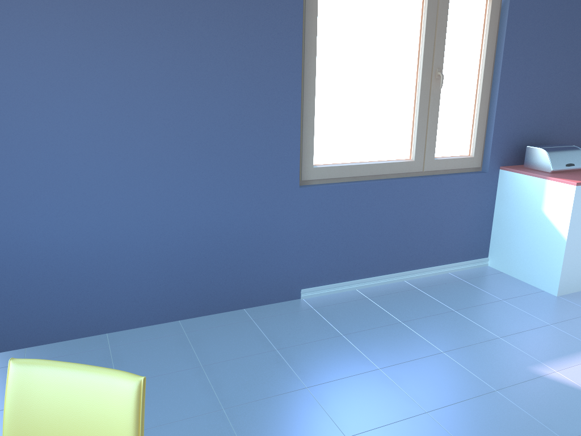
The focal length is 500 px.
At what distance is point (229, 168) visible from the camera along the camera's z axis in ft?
9.03

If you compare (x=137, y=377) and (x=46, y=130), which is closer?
(x=137, y=377)

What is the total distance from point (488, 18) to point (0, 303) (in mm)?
3300

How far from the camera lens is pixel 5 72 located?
2.21m

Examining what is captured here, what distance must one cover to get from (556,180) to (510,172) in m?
0.36

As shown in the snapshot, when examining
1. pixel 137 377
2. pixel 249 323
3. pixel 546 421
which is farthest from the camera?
pixel 249 323

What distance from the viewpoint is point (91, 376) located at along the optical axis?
45.1 inches

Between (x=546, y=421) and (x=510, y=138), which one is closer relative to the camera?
(x=546, y=421)

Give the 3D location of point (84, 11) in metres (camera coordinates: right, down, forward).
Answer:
(-0.93, -0.93, 2.28)

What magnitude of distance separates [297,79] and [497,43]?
4.99ft

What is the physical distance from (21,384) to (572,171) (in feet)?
11.5

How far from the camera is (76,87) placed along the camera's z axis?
235cm

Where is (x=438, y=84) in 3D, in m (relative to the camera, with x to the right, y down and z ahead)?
(0.95, -0.86, 3.23)

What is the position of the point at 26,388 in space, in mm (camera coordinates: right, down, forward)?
(-611, 395, 1164)

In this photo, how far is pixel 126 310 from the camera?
272 centimetres

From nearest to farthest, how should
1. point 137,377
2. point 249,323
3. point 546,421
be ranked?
point 137,377 → point 546,421 → point 249,323

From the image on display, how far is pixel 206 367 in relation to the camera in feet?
7.92

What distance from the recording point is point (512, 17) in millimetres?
3286

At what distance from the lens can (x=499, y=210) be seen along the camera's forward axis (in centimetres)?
363

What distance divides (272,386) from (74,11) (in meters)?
1.91

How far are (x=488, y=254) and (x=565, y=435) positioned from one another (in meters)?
1.91

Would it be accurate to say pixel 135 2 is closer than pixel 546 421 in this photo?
No

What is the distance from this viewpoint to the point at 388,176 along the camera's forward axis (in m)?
3.28
